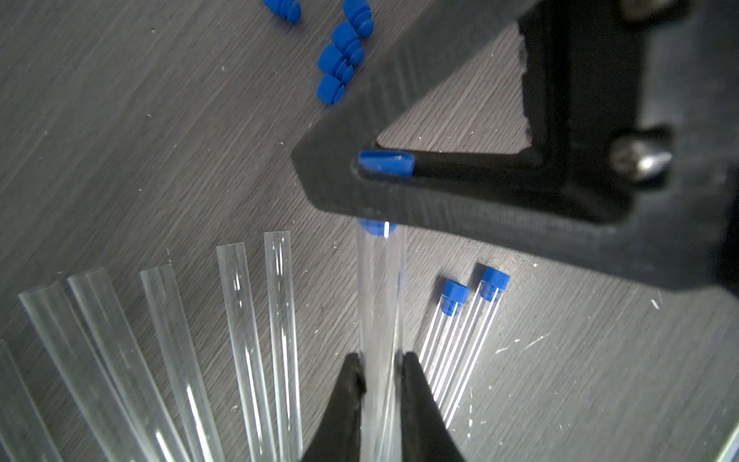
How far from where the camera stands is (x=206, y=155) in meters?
0.17

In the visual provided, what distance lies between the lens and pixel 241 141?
167mm

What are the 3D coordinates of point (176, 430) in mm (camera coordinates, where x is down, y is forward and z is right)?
(123, 165, -125)

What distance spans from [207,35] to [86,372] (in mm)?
212

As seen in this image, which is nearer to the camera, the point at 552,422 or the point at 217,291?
the point at 217,291

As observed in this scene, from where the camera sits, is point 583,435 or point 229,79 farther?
point 583,435

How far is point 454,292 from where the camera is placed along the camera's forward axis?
0.17m

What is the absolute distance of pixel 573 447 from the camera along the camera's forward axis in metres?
0.19

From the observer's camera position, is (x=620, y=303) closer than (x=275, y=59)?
No

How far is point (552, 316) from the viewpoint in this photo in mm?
189

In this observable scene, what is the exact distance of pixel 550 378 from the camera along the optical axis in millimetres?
189

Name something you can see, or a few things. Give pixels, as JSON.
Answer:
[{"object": "held tube", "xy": [380, 288]}]

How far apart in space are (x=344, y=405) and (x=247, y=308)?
13.1 centimetres

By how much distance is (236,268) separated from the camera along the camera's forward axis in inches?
6.58

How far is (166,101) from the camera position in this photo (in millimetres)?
162

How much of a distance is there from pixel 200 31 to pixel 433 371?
0.857ft

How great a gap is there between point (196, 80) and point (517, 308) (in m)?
0.26

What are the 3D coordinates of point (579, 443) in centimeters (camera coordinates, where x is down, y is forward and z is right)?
(15.2, 19.1, 15.4)
